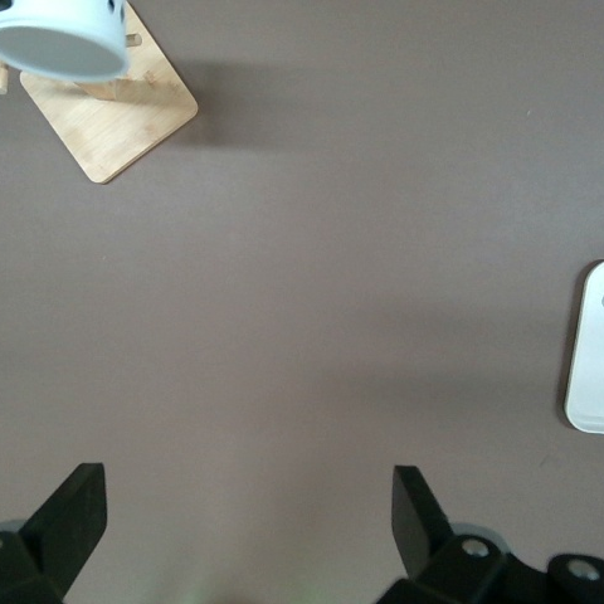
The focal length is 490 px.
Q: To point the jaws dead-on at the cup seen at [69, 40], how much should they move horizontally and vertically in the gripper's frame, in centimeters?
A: 13.5 cm to the left, then 23.1 cm up
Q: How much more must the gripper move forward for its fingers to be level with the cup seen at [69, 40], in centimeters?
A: 19.1 cm
